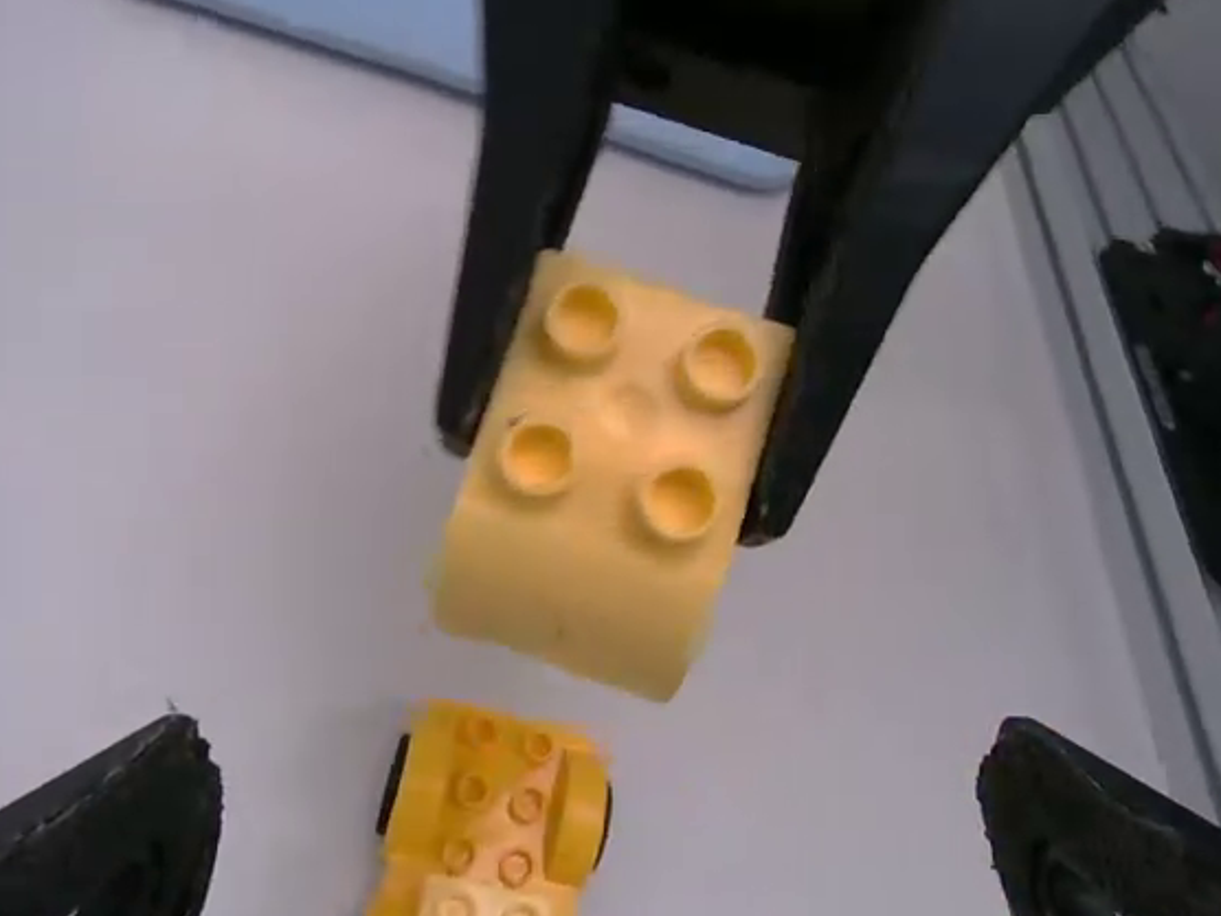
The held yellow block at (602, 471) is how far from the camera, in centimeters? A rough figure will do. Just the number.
9

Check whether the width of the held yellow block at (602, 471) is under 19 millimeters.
No

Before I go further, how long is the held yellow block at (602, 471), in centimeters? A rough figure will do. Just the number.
5

